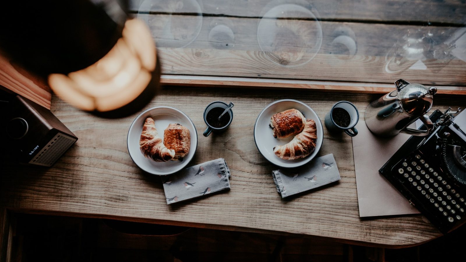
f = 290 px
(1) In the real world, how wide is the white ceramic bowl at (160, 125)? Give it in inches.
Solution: 7.9 in
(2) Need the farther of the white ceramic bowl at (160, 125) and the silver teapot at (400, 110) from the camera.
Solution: the white ceramic bowl
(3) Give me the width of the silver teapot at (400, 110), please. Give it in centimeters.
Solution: 14.1 cm
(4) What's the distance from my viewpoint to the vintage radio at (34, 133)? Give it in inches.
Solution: 29.5 in
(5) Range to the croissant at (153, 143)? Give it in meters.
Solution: 0.801 m
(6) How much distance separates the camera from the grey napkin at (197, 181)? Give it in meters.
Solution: 0.834 m
